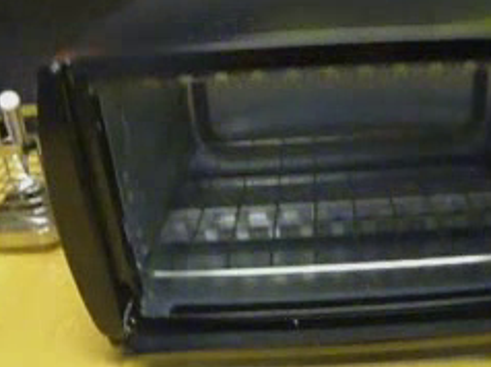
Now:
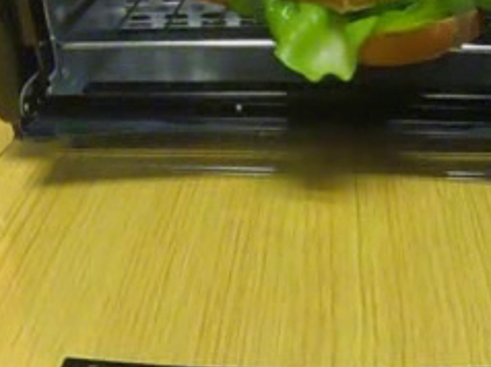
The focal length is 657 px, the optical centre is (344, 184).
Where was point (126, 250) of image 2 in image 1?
out of view
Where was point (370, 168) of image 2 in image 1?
[399, 356]
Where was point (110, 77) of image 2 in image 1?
[190, 300]
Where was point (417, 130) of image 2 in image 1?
[432, 323]
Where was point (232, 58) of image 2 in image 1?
[283, 282]
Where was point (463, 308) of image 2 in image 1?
out of view
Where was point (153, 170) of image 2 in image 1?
[230, 366]
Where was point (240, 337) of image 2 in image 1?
out of view
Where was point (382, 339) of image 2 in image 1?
out of view
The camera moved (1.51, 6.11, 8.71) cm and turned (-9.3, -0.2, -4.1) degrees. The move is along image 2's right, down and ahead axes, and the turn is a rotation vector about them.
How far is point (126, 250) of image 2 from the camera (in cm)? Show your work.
Match in image 1: out of view, so can't triangulate
Depth by eye ≈ 24.1 cm
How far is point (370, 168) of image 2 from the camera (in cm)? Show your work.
Match in image 1: (399, 356)
Lens distortion: too large to triangulate
Depth by eye ≈ 28.8 cm
